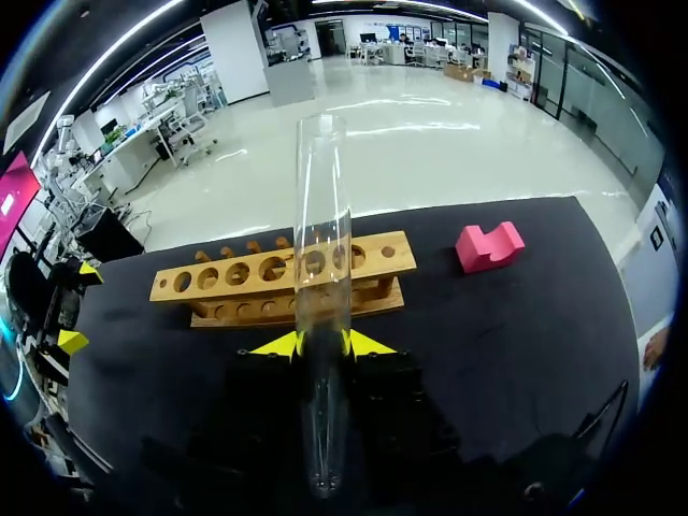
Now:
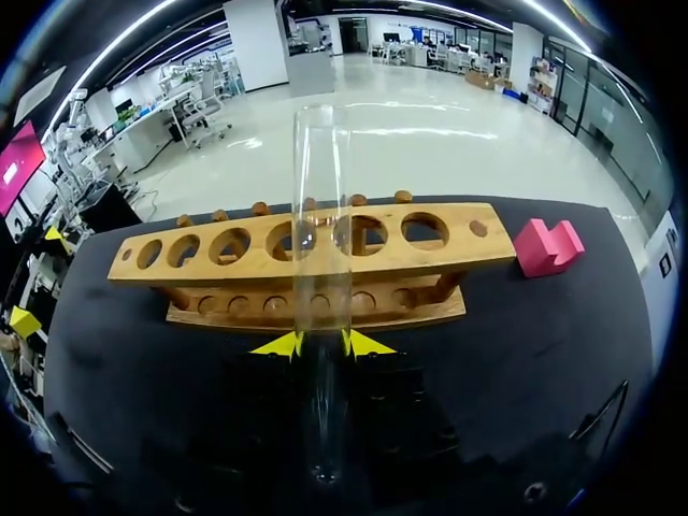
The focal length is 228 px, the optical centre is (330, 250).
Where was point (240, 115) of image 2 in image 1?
[224, 129]
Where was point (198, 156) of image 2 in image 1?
[187, 173]
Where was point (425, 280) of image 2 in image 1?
[372, 283]
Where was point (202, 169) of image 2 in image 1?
[193, 186]
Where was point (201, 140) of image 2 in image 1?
[188, 157]
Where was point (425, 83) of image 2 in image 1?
[404, 80]
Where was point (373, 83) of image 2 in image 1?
[353, 85]
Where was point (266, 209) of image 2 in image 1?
[256, 245]
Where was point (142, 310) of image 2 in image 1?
[168, 322]
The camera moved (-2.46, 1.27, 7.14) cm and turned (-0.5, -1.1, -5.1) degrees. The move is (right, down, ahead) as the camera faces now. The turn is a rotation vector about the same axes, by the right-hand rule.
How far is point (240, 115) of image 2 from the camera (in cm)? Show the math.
Same point in image 1: (224, 129)
Lens distortion: too large to triangulate
Depth by eye ≈ 274.6 cm
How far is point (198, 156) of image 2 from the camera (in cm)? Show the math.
Same point in image 1: (187, 173)
Lens distortion: too large to triangulate
Depth by eye ≈ 209.7 cm
